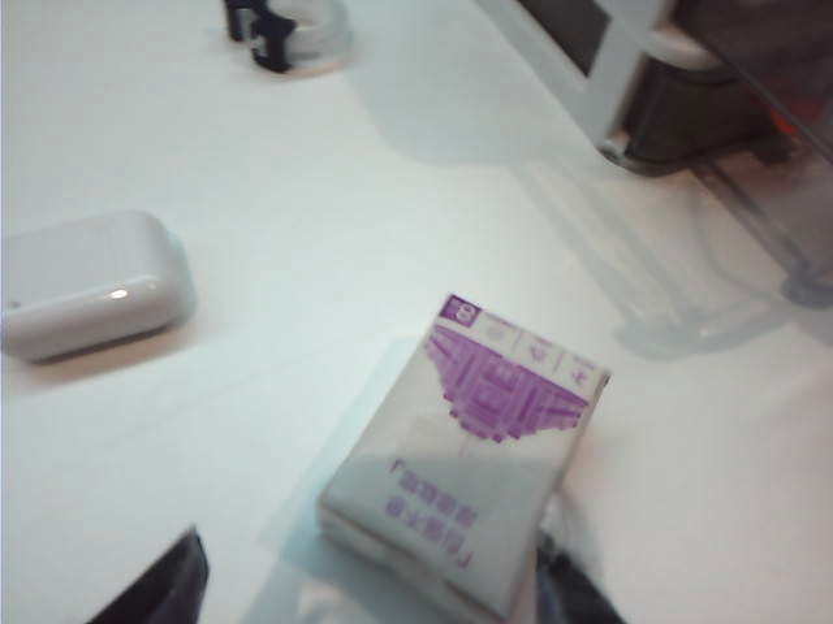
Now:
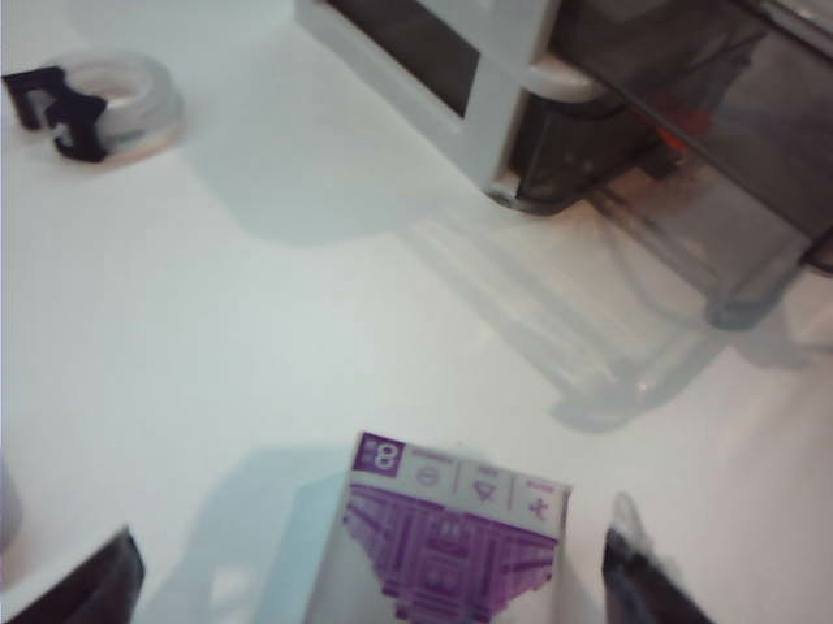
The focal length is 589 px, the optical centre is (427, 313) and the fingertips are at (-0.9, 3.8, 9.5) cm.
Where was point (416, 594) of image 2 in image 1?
[468, 405]
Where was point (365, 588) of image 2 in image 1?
[430, 391]
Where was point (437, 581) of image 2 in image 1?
[486, 401]
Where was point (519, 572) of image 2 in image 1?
[551, 414]
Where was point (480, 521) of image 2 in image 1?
[529, 373]
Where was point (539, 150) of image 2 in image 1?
[651, 110]
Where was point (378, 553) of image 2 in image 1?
[445, 371]
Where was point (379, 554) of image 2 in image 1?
[446, 372]
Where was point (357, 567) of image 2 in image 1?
[428, 377]
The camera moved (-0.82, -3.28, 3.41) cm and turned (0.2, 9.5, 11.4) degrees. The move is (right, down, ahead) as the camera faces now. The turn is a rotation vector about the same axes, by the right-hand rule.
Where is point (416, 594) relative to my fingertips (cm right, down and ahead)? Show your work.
In image 1: (468, 405)
Lens distortion: small
Corrected for the turn = (468, 405) rotated by (-0.2, -9.5, -11.4) degrees = (388, 407)
Disparity in y = 407 - 594 = -187 px
Pixels from centre = 407 - 313 = 94 px
Depth = (focal length * move down - pixels from centre * move ahead) / disparity = (589 * (-3.28) - 94 * 3.41) / (-187) = (-1931.92 - 320.54) / (-187) = -2252.46 / (-187) = 12.0 cm
Right of the camera = (x - centre x) * depth / focal length = (416 - 427) * 12.0 / 589 = -0.2 cm
Down from the camera = (y - centre y) * depth / focal length = (594 - 313) * 12.0 / 589 = 5.7 cm
Offset = (right, down, depth) - fingertips = (-0.2, 5.7, 12.0) - (-0.9, 3.8, 9.5) = (0.7, 1.9, 2.5) cm
Between the fingers? no
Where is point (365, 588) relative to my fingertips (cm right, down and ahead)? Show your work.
In image 1: (430, 391)
Lens distortion: small
Corrected for the turn = (430, 391) rotated by (-0.2, -9.5, -11.4) degrees = (348, 402)
Disparity in y = 402 - 588 = -186 px
Pixels from centre = 402 - 313 = 89 px
Depth = (focal length * move down - pixels from centre * move ahead) / disparity = (589 * (-3.28) - 89 * 3.41) / (-186) = (-1931.92 - 303.49) / (-186) = -2235.41 / (-186) = 12.0 cm
Right of the camera = (x - centre x) * depth / focal length = (365 - 427) * 12.0 / 589 = -1.3 cm
Down from the camera = (y - centre y) * depth / focal length = (588 - 313) * 12.0 / 589 = 5.6 cm
Offset = (right, down, depth) - fingertips = (-1.3, 5.6, 12.0) - (-0.9, 3.8, 9.5) = (-0.4, 1.8, 2.5) cm
Between the fingers? no
